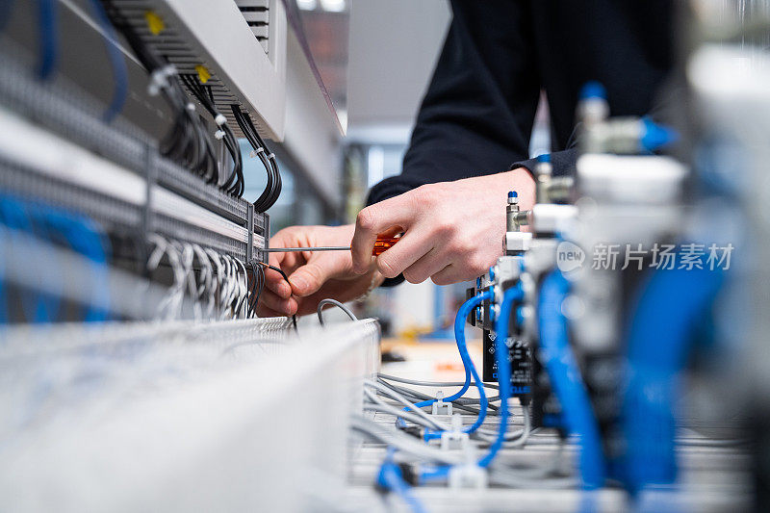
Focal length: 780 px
Order the black cable at pixel (226, 130) and the screwdriver by distance to the camera: which is closest? black cable
What is the true 3D distance from the black cable at pixel (226, 130) to the blue hose at pixel (659, 369)? Give it in mm. 445
depth of the blue hose at pixel (659, 369)
Give it in mm. 349
